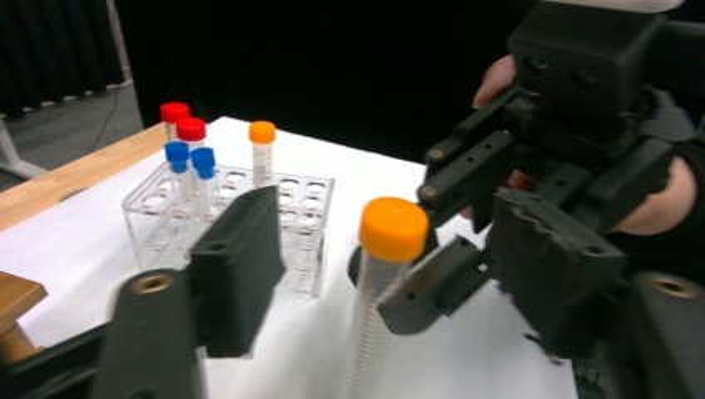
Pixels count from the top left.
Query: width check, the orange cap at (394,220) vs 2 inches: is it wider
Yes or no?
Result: no
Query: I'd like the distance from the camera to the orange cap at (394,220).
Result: about 11.1 centimeters
